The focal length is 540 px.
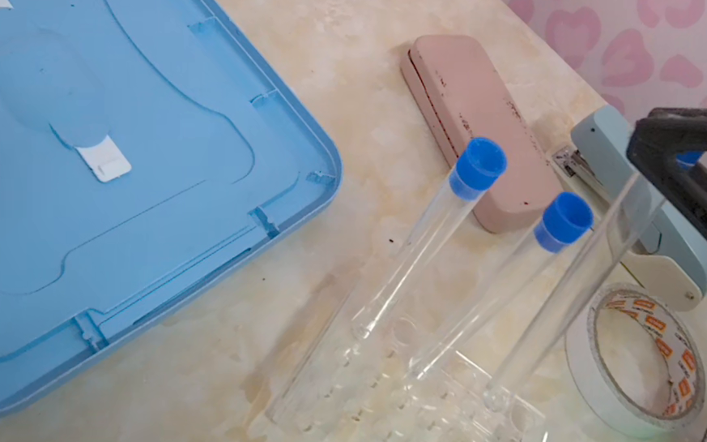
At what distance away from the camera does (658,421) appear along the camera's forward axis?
0.325 metres

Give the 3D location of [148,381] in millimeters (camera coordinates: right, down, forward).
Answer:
(-100, 73, 284)

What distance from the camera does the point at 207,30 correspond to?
401 mm

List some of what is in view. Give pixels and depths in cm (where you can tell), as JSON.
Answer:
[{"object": "clear rack", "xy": [412, 439]}, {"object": "pink case", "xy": [465, 128]}, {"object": "tape roll", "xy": [639, 365], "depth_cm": 36.8}, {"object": "grey-blue stapler", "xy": [665, 239], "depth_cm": 37.9}]

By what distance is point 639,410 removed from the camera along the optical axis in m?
0.323

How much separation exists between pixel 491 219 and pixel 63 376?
26.3cm

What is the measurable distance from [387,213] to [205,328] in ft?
0.446

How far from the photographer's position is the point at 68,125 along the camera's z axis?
33.2cm

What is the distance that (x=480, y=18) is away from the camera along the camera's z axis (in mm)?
518

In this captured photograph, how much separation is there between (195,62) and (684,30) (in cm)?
44.5

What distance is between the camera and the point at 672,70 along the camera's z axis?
20.15 inches

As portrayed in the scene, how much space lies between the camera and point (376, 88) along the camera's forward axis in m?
0.429

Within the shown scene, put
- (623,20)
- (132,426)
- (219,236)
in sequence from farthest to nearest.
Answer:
(623,20) → (219,236) → (132,426)

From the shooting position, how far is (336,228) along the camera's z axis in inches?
14.03

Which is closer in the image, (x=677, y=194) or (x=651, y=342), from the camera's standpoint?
(x=677, y=194)

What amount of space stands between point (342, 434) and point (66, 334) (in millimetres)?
145

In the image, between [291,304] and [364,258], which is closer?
[291,304]

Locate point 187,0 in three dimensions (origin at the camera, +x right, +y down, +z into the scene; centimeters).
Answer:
(-12.3, -15.5, 40.9)
